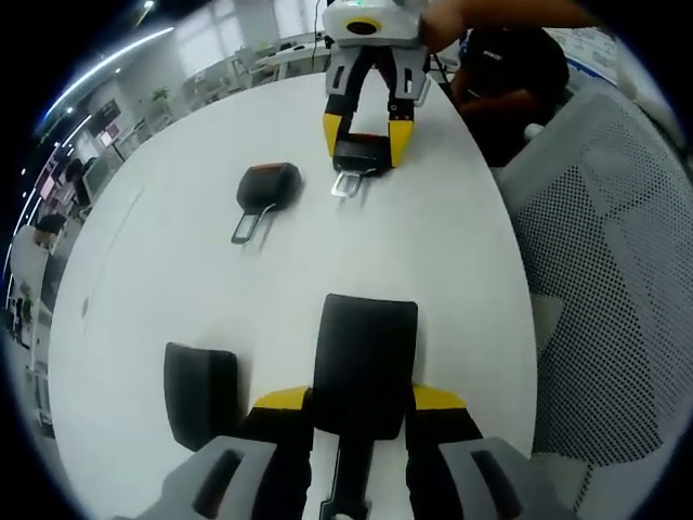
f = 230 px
Input: Which one is more distant from the lens: the spot at pixel (312,132) or the spot at pixel (232,358)?
Output: spot at pixel (312,132)
Input: What's the camera-distance offset of the spot at pixel (208,131) beyond the spot at pixel (507,390)? Report lengths in millimetres. Roughly is fine.
Output: 194
Input: If you measured straight from the spot at pixel (302,83) to the spot at pixel (232,358) with a ruler, what would you get? Report lengths in millimetres. Roughly is fine.
Output: 542
Input: What's the camera's distance to the spot at pixel (428,332)? Report lengths in millimetres. Roughly is fine.
Output: 140
Input: Find the distance between the spot at pixel (302,83) and the camera. Report lengths in millimetres. Roughly is fine.
Output: 371
Input: depth from camera for the spot at pixel (430,182)
Report lengths in millimetres. Roughly is fine.
Output: 197
